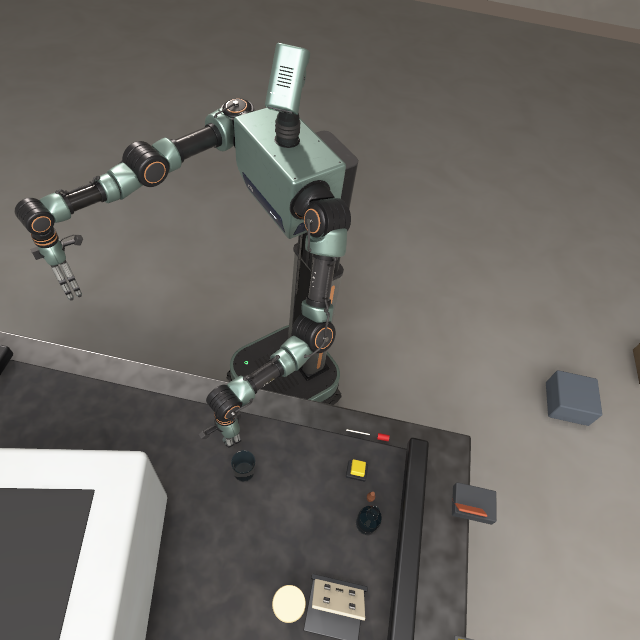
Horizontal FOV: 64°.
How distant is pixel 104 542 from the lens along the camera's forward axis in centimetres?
104.9

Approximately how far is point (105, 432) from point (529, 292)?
2.63m

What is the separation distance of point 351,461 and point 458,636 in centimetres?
51.3

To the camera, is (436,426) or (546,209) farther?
(546,209)

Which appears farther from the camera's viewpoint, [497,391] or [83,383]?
[497,391]

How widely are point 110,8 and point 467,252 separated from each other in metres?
4.05

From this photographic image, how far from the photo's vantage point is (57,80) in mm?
4031

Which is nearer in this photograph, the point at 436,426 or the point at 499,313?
the point at 436,426

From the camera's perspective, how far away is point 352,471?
4.874 feet

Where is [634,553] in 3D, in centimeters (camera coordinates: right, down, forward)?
(144.2, 107.1, 235.1)

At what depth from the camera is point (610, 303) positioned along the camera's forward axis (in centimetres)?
322.5

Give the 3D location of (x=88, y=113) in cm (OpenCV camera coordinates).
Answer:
(-172.9, -154.3, 382.9)

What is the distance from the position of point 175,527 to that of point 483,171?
3415 mm

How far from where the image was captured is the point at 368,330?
9.613 feet

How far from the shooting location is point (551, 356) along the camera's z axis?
2.95m

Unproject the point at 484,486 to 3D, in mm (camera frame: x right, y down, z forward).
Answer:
(791, 801, 2466)

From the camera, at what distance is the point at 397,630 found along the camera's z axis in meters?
1.26

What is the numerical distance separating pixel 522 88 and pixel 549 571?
13.322 ft

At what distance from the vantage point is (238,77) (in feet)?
14.10

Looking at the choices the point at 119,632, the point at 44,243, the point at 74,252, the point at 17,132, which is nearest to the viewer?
the point at 119,632

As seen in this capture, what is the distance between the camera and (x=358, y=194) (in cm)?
359.3

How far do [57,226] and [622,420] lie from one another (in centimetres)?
345.1

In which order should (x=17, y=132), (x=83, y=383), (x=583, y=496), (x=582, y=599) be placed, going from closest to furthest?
(x=83, y=383), (x=582, y=599), (x=583, y=496), (x=17, y=132)
